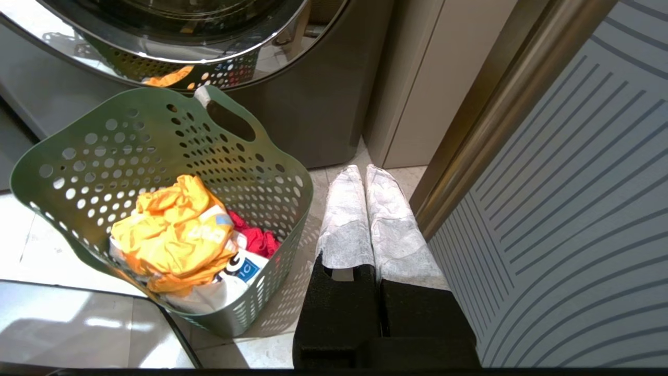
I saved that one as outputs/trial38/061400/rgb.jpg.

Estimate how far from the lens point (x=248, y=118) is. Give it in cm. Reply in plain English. 50.8 centimetres from the camera.
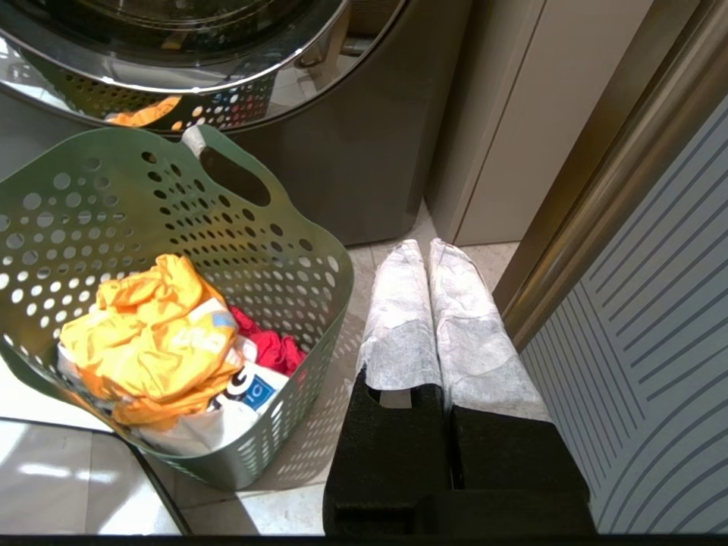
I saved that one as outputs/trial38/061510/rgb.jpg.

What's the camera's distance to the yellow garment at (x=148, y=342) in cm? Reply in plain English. 64.9 centimetres or so.
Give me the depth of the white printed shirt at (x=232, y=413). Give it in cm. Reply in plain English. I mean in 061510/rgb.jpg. 64.3 centimetres or so.
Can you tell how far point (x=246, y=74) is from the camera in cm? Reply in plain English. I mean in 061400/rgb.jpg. About 58.8 centimetres.
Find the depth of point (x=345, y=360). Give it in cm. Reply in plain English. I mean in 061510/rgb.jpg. Depth: 78.1 centimetres.
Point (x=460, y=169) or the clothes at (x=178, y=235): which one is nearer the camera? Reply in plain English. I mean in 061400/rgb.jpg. Point (x=460, y=169) is nearer.
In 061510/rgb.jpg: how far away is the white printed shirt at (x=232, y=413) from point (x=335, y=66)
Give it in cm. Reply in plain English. Somewhere around 45.1 centimetres.
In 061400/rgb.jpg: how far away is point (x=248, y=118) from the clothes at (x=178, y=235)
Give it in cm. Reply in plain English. About 28.3 centimetres apart.
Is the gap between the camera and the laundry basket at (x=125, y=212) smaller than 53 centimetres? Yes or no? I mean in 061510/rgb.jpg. no
